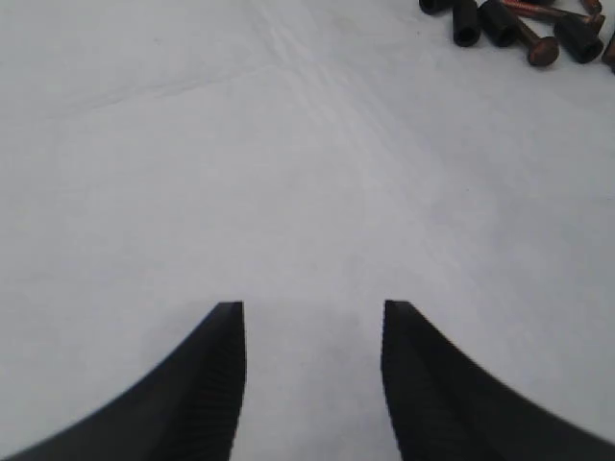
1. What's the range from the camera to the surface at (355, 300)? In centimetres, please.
17.4 centimeters
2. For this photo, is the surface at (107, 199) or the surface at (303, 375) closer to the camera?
The surface at (303, 375)
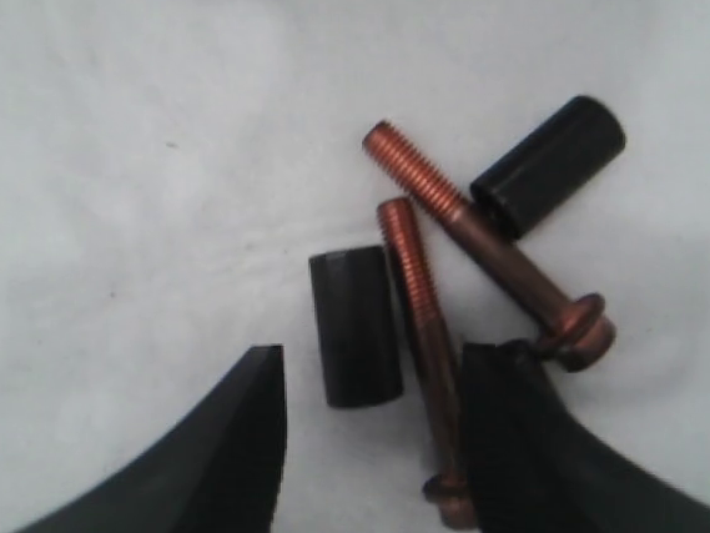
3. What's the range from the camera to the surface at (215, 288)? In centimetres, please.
14.8 centimeters
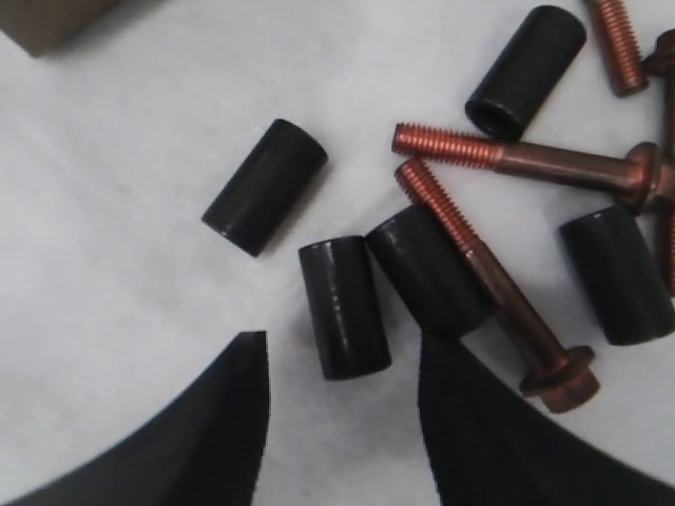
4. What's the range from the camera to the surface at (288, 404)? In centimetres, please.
13.9 centimeters
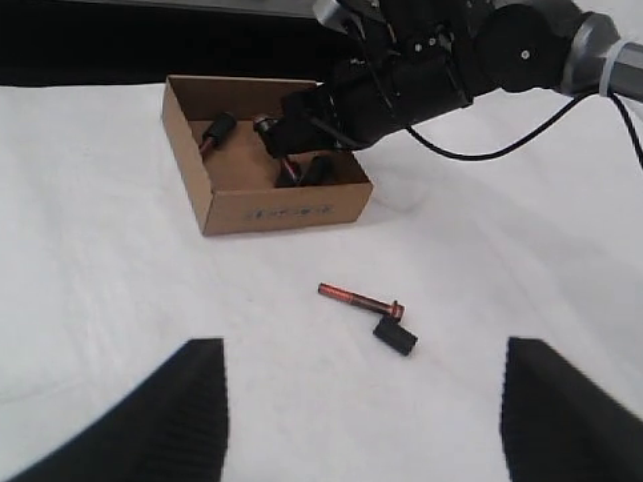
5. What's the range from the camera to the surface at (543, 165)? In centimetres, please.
77.6 centimeters
